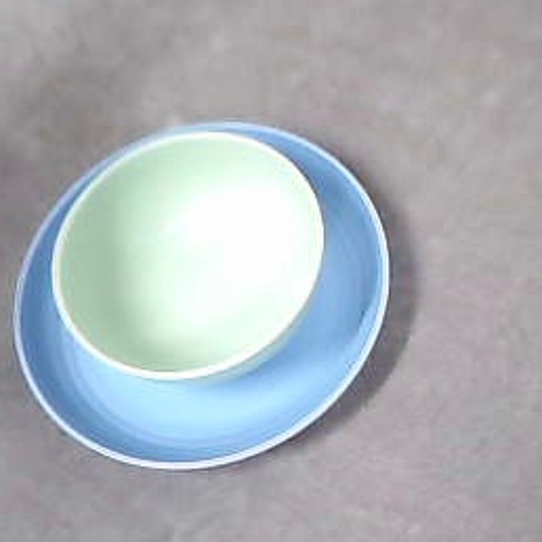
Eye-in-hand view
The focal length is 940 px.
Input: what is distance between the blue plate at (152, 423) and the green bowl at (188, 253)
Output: Around 9.6 centimetres.
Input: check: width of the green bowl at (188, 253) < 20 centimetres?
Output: Yep.
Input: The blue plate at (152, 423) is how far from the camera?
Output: 48.0 centimetres.
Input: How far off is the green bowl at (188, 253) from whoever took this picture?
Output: That's 51.4 centimetres.
